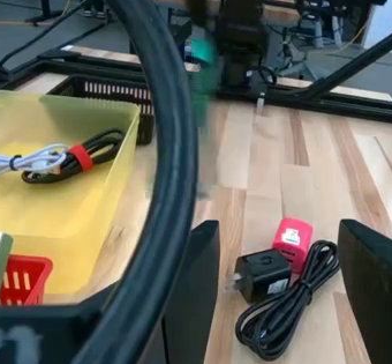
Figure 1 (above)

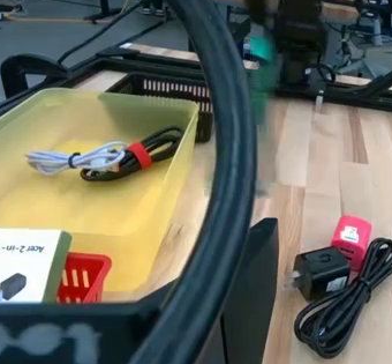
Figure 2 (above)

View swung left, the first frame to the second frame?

yes

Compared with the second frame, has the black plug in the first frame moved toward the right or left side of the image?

left

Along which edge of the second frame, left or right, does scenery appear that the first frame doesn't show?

left

